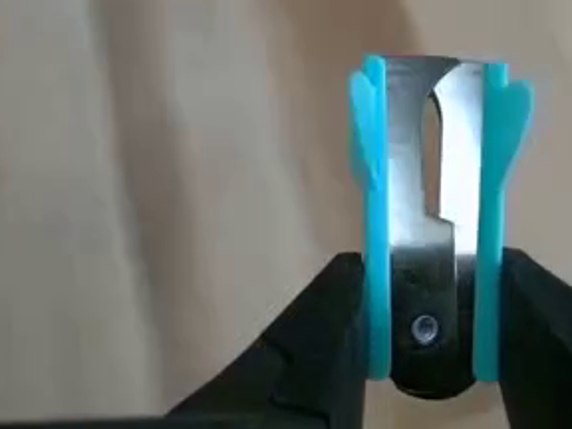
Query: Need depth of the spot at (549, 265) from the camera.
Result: About 16.8 cm from the camera.
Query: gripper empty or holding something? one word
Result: holding
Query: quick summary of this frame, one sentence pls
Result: Black gripper fingers hold a teal and metal tool that looks like a staple remover, over a blurry wood-look surface.
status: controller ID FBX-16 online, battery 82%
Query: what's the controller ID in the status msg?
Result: FBX-16
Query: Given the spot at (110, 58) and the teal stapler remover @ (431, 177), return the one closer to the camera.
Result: the teal stapler remover @ (431, 177)
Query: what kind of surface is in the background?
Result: light brown, wood-look surface
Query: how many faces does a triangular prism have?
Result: five faces
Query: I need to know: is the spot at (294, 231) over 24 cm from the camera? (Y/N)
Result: N
